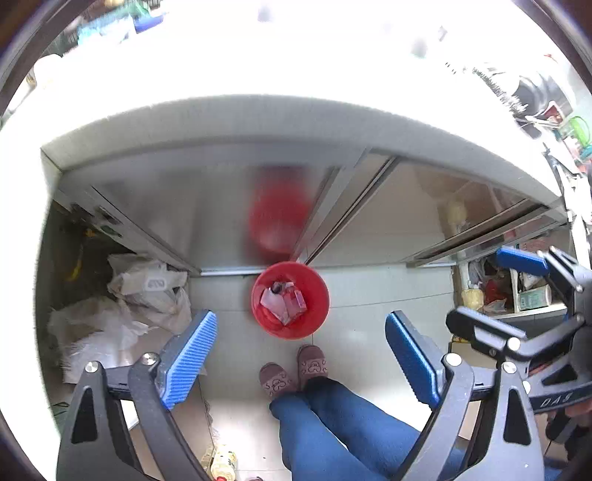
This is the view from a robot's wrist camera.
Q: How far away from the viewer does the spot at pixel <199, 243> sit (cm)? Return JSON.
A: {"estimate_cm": 48.0}
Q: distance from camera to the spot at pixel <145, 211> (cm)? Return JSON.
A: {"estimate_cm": 28.2}
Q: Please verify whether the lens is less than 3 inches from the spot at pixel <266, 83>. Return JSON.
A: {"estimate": false}
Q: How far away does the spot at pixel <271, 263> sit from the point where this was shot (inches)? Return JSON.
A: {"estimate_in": 30.0}
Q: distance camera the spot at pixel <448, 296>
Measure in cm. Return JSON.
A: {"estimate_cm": 94.8}
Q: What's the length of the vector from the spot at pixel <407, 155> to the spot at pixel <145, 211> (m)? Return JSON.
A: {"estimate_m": 0.350}
